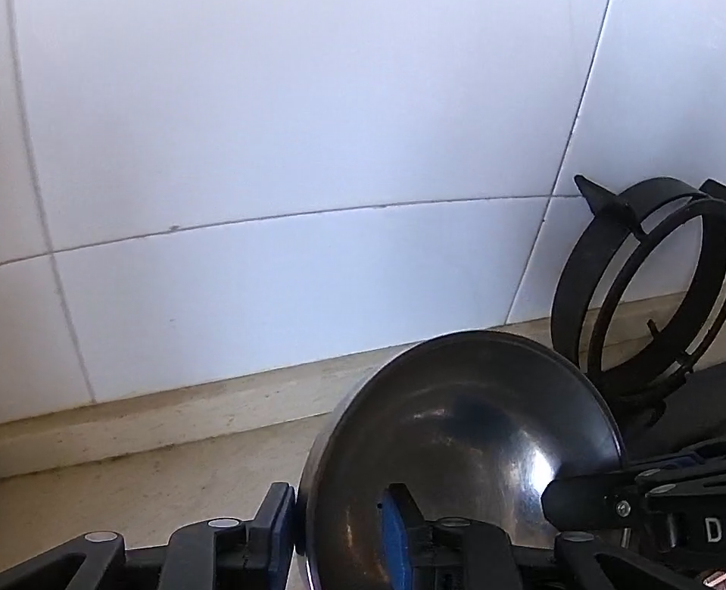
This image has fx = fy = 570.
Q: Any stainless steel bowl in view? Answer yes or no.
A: yes
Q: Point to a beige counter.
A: (x=164, y=473)
